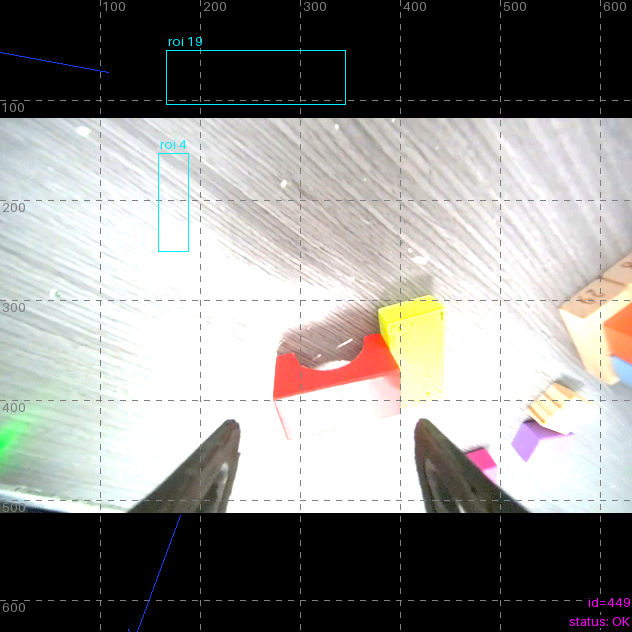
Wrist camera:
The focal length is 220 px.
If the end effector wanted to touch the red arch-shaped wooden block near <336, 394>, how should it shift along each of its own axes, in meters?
Right by 0.008 m, up by 0.010 m and forward by 0.012 m.
